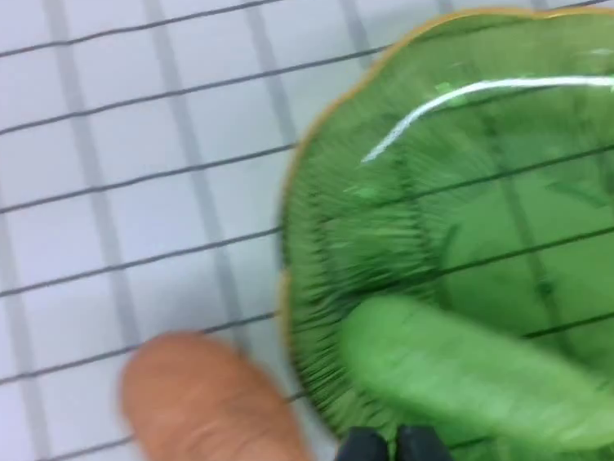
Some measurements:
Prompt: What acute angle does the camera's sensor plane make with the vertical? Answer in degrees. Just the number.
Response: 71

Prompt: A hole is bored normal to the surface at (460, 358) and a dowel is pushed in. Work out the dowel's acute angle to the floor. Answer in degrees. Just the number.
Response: 86

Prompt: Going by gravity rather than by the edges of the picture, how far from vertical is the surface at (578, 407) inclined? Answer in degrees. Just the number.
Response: 67

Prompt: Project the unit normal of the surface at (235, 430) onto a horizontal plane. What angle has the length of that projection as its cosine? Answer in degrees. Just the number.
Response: 72

